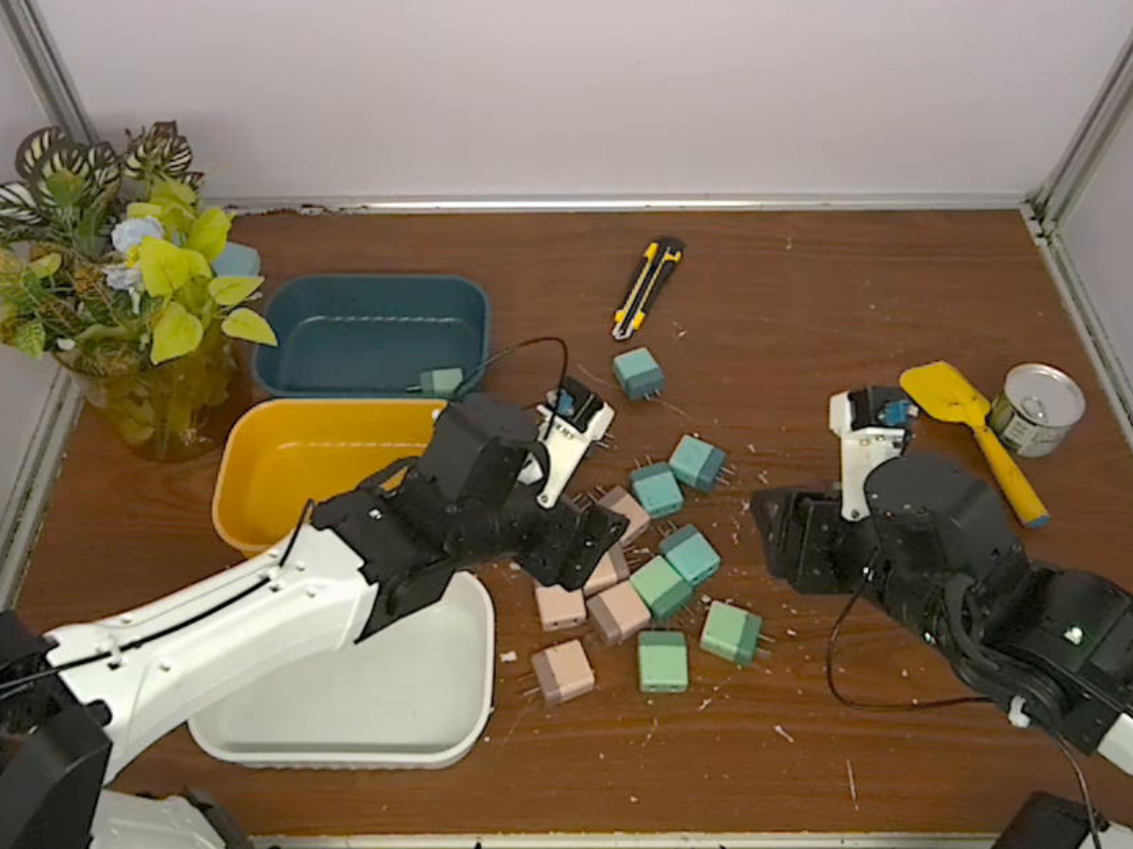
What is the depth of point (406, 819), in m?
0.803
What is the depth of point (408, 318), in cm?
111.7
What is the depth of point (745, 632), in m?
0.864
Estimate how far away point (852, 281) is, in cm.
116.1
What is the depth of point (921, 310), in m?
1.133
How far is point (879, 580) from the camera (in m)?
0.624
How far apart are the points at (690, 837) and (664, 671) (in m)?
0.126
